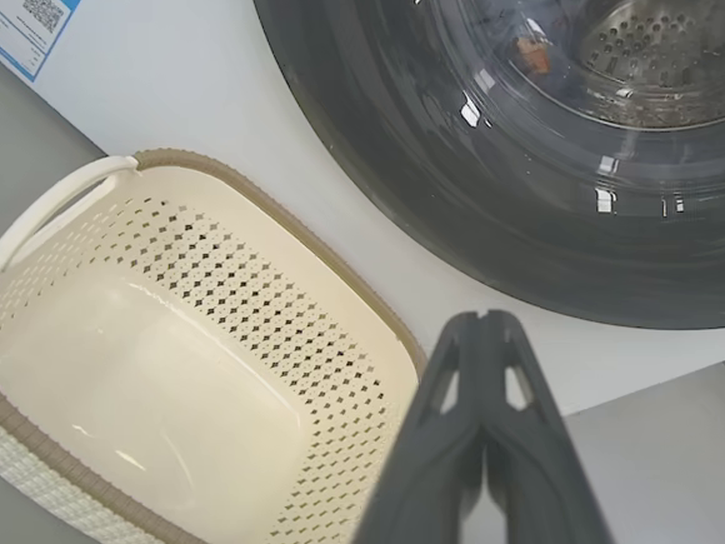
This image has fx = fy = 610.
lens-to-point (705,189) distance: 14.3 in
straight-line distance point (246,41) to point (294,233): 5.7 in
point (578,166)/point (78,418) closer to camera: point (578,166)
point (246,41) distance to camera: 17.3 in
farther from viewpoint point (554,225) vs point (279,223): point (279,223)
point (294,233) observed depth: 19.8 in
